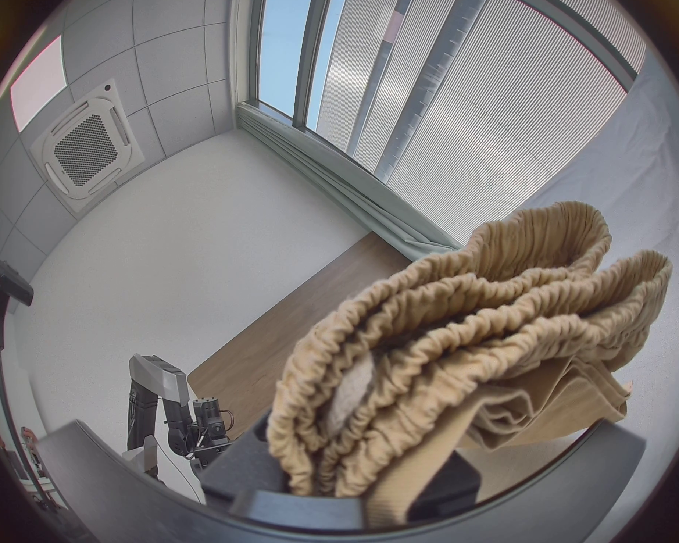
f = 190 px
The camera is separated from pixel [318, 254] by 48.1 inches.
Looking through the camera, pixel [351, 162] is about 45.1 inches away.
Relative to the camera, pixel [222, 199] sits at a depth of 50.0 inches.
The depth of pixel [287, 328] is 37.5 inches.
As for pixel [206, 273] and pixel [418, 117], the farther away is pixel [206, 273].
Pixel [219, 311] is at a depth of 37.0 inches.
